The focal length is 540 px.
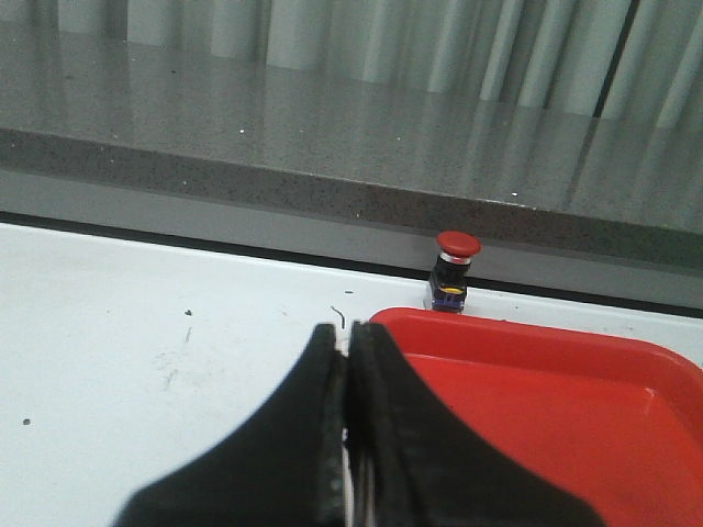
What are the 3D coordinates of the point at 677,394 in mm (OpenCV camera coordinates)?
(247, 118, 413)

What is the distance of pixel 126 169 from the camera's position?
51.1 cm

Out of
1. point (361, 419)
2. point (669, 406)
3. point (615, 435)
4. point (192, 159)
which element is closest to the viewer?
point (361, 419)

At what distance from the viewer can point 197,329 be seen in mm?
422

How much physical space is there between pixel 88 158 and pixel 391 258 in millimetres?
306

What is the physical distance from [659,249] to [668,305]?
7.5 centimetres

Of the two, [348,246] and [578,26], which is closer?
[348,246]

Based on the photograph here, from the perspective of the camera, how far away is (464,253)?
1.504 feet

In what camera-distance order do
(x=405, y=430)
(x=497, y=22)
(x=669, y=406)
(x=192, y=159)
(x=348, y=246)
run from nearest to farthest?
(x=405, y=430), (x=669, y=406), (x=192, y=159), (x=348, y=246), (x=497, y=22)

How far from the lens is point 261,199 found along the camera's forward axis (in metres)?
0.522

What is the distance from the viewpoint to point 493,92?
1151mm

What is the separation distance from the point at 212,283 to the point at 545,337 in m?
0.288

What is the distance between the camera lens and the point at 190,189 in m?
0.520

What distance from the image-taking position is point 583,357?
43.2cm

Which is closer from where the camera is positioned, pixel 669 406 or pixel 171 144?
pixel 669 406

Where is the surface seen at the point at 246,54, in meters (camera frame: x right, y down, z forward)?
(-0.220, -0.383, 1.122)

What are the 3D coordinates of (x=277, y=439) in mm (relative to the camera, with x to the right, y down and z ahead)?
(-10, 27, 72)

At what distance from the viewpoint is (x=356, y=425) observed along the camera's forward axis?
0.329 ft

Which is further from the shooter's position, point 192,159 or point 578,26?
point 578,26

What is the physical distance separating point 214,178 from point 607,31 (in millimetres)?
947

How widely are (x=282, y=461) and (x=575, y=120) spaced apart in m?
1.128

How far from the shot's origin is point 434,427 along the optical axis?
0.254 ft

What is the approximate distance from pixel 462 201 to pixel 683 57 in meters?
0.891
